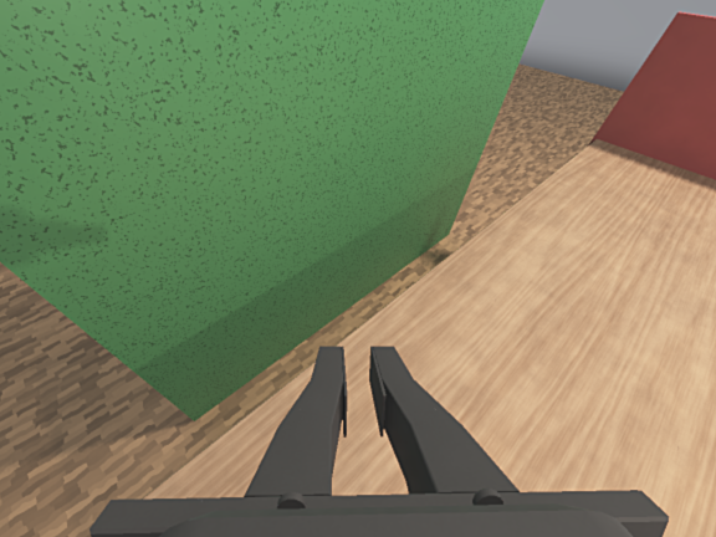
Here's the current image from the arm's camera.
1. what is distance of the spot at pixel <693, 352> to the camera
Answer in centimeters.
From the lens, the spot at pixel <693, 352> is about 47.0 cm away.
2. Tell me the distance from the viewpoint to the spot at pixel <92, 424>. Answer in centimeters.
The camera sees the spot at pixel <92, 424> at a depth of 84.7 cm.
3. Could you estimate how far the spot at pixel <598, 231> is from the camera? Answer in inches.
From where the picture was taken, the spot at pixel <598, 231> is about 25.7 in away.
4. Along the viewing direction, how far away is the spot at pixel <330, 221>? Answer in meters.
Seen from the camera, the spot at pixel <330, 221> lies at a depth of 0.794 m.
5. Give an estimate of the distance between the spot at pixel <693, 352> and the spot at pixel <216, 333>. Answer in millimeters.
The straight-line distance between the spot at pixel <693, 352> and the spot at pixel <216, 333> is 892 mm.
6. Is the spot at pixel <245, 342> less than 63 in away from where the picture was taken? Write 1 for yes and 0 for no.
1
